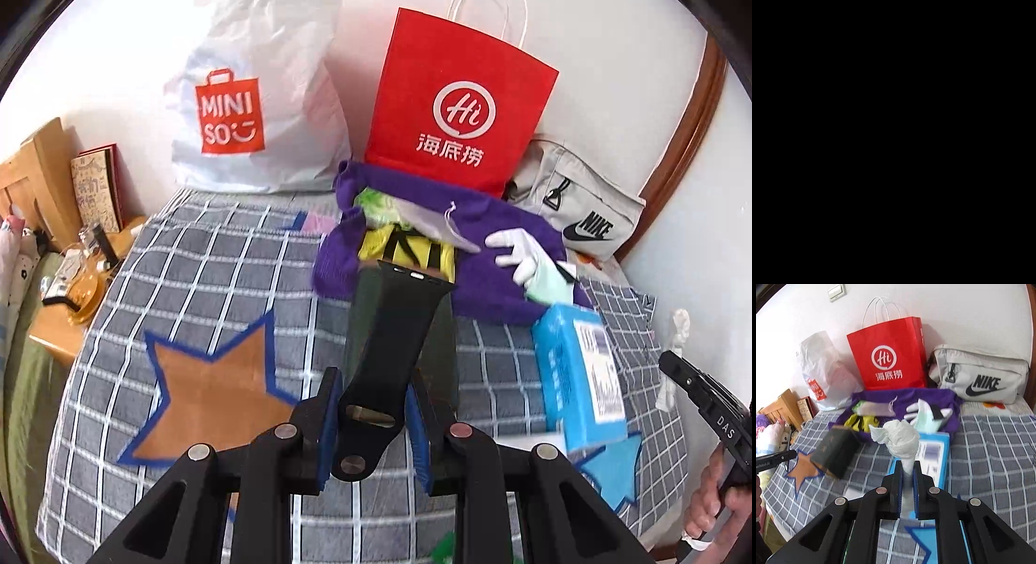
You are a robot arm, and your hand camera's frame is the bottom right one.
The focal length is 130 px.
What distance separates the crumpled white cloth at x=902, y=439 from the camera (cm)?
Roughly 9.9 centimetres.
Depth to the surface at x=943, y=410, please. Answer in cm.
Roughly 30.5 centimetres.
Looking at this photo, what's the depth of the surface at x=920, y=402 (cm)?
Roughly 34.2 centimetres from the viewpoint.
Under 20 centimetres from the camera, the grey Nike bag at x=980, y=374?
no
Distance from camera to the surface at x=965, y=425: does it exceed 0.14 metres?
yes
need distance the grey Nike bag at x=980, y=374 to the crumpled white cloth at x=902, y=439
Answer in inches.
Roughly 14.1 inches in a straight line.
